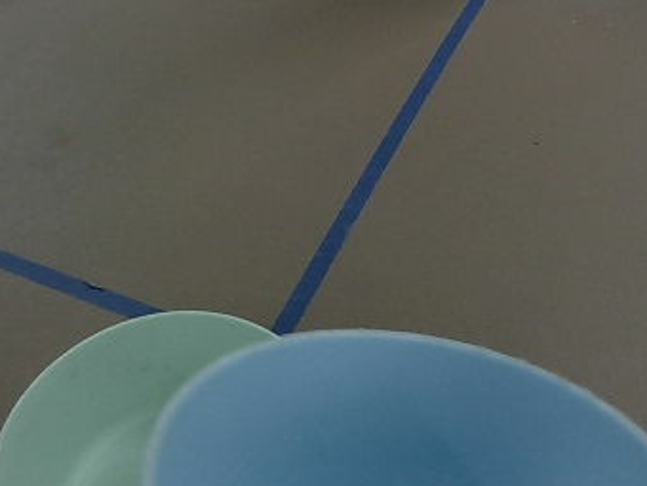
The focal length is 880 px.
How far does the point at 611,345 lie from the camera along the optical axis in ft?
1.279

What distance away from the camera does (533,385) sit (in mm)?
174

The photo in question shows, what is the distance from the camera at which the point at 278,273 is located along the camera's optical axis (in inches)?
16.81

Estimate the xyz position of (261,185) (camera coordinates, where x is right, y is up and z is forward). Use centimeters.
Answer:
(-3.3, 3.1, 47.0)

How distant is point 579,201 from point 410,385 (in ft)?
0.997

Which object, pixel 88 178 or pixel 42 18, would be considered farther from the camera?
pixel 42 18

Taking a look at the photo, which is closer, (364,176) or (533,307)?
(533,307)

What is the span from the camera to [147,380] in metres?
0.361

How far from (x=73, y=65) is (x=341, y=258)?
24.7 centimetres

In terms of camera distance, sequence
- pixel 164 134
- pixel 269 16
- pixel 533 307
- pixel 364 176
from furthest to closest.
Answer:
pixel 269 16, pixel 164 134, pixel 364 176, pixel 533 307

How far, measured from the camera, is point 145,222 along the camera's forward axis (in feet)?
1.494

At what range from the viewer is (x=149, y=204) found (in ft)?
1.523

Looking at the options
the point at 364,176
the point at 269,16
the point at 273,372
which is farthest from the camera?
the point at 269,16

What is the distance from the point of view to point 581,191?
456 mm

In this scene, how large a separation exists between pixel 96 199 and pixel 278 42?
17.1cm

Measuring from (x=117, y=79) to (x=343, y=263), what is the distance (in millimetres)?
216

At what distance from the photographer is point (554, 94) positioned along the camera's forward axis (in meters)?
0.513

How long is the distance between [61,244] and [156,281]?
0.196 ft

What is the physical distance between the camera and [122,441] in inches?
14.12

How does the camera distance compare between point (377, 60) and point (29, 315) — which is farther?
point (377, 60)

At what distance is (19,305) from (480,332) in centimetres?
21.7

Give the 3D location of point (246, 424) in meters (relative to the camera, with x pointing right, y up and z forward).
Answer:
(-0.014, -0.033, 0.166)

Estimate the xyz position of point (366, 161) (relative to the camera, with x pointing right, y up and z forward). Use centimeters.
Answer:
(2.3, 4.5, 48.0)
